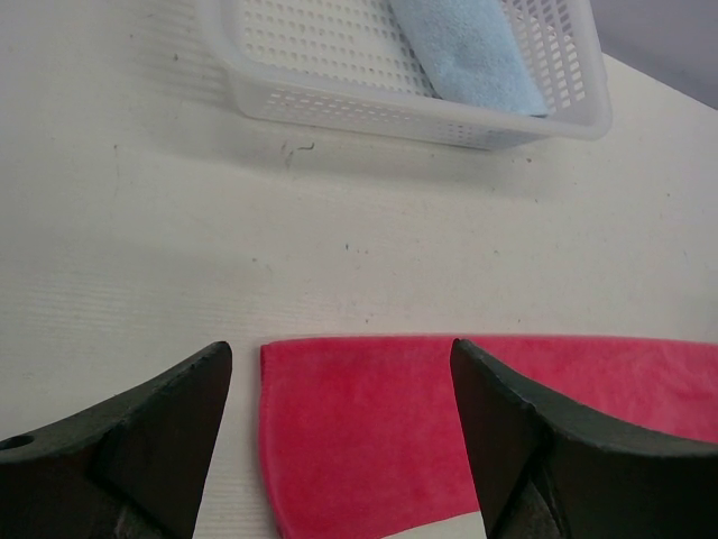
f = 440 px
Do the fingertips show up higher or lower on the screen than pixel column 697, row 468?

higher

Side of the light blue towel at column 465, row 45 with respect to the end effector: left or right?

right

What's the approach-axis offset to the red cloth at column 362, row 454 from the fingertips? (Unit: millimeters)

36 millimeters

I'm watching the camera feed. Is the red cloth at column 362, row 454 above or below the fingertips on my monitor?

below

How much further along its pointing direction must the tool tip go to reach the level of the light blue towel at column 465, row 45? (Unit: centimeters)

32 centimeters

